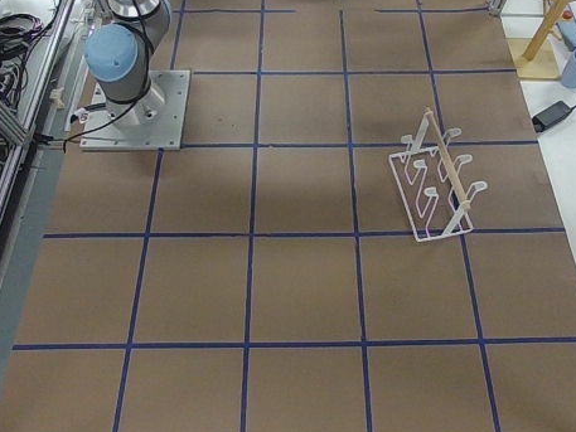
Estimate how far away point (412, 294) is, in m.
0.99
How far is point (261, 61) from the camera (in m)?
1.32
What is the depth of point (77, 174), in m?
1.14
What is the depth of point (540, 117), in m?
1.28
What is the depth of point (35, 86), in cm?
212.7
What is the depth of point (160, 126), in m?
1.20
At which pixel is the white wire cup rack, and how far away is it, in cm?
(427, 173), 114.0 cm
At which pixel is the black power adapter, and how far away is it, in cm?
(541, 120), 127.7 cm
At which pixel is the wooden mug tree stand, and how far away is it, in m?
(535, 56), 1.391 m
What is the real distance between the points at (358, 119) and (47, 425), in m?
0.94
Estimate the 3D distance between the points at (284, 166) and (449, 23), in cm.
69.3
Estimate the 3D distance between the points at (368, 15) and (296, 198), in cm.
64.6
